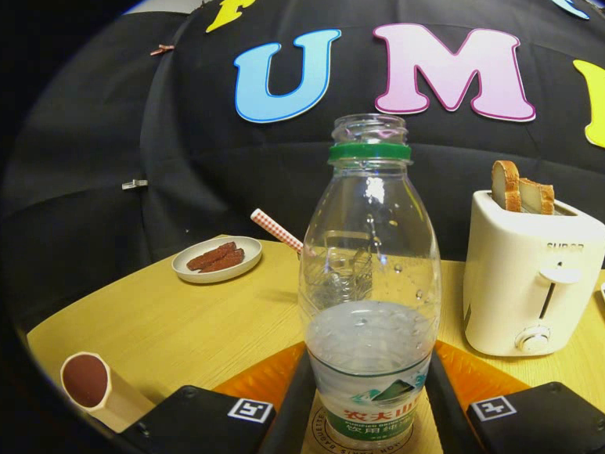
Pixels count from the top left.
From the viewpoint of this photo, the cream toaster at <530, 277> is 13.2 centimetres away.
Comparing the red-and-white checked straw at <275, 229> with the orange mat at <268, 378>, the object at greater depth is the red-and-white checked straw.
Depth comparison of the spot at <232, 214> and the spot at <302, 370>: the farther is the spot at <232, 214>.
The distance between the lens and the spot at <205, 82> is 69.8 centimetres.
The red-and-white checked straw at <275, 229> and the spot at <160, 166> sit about 85.6 centimetres from each other.
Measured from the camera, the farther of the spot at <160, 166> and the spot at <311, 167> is the spot at <160, 166>.
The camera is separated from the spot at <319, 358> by 9.7 centimetres.
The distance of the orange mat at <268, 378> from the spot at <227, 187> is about 72.4 centimetres.
